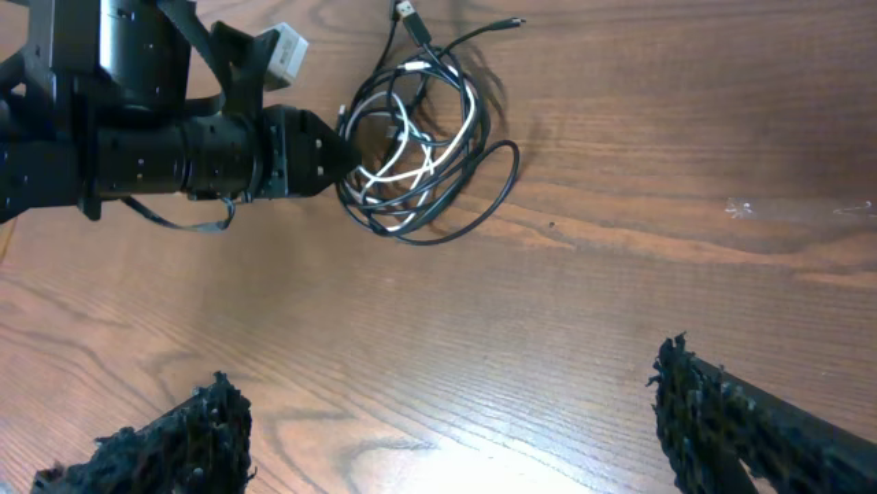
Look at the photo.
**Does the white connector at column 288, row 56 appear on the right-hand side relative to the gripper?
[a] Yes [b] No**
b

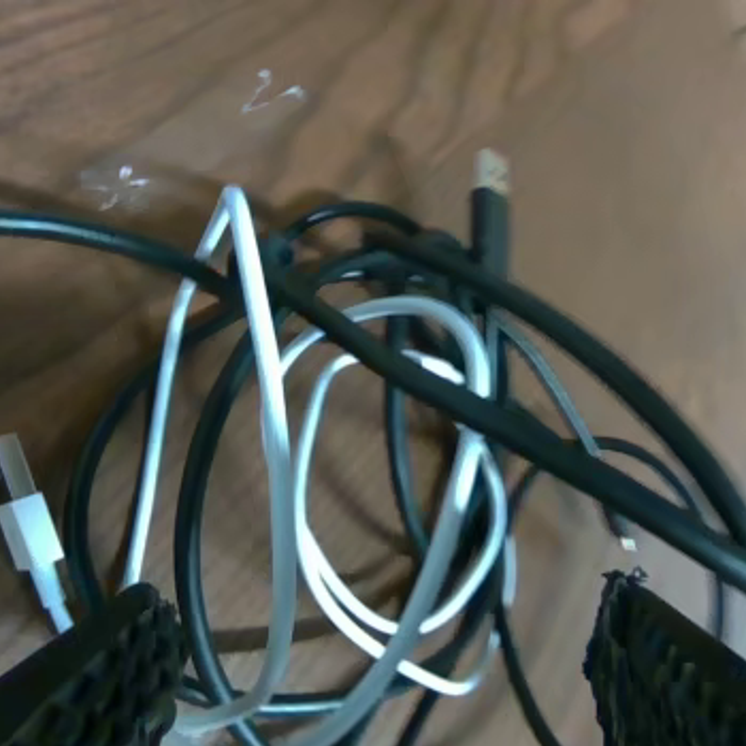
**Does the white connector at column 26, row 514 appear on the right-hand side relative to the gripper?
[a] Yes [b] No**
b

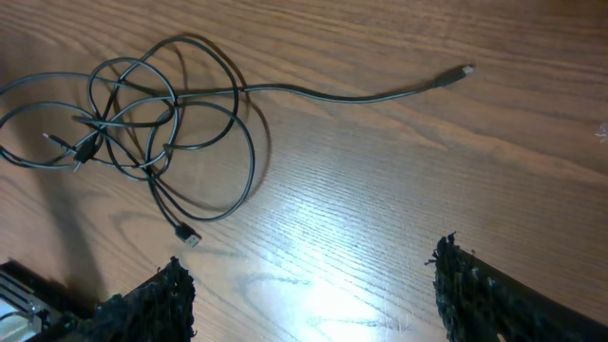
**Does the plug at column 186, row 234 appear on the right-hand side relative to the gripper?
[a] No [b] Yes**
a

